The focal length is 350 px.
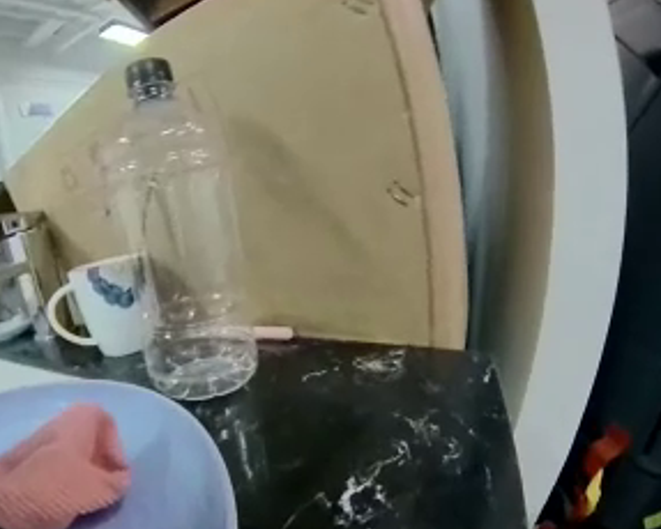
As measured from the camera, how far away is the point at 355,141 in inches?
9.95

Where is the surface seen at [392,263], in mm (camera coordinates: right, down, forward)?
(47, -1, 278)

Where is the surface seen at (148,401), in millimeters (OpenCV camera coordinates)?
(-86, 64, 143)

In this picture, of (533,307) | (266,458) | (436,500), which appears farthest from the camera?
(533,307)

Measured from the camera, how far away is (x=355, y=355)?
0.926 ft

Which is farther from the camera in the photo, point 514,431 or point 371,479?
point 514,431

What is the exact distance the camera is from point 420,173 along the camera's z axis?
0.830 ft

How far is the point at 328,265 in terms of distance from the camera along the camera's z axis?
0.956ft

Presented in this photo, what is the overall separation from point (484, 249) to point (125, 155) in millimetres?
852

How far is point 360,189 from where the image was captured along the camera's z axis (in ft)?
0.868

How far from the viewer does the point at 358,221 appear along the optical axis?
27.4 centimetres

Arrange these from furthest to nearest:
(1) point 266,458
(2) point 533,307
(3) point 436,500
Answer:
(2) point 533,307, (1) point 266,458, (3) point 436,500

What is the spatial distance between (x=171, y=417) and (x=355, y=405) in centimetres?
11.8

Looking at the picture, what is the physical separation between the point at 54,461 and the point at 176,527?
0.191ft

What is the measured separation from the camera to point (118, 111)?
0.921ft

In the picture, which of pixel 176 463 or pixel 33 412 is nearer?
pixel 176 463

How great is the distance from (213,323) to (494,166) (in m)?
0.733

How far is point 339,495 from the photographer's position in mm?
136

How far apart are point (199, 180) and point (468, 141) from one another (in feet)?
3.284

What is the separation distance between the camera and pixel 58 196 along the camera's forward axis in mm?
342

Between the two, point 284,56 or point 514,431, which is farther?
point 514,431

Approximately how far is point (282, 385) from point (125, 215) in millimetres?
157

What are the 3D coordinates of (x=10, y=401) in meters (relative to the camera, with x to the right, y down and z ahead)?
(-0.196, 0.075, 0.145)
